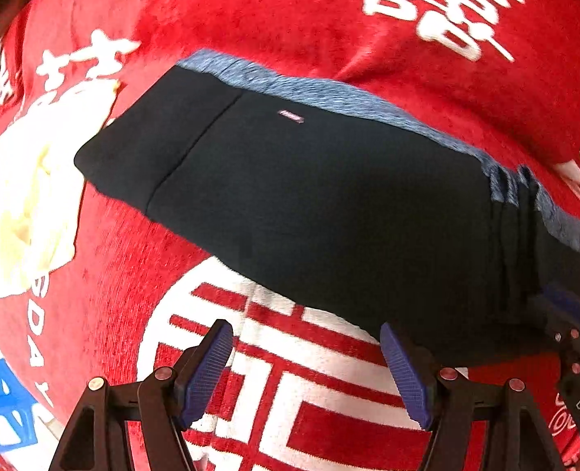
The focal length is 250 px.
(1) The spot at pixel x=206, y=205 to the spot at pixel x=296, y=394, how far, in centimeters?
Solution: roughly 14.4 cm
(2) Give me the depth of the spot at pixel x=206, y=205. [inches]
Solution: roughly 6.8 in
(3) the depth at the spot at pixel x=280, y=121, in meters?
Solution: roughly 0.204 m
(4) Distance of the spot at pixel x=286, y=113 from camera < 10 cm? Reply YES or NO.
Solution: NO
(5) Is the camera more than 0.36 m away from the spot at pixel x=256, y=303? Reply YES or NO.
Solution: NO
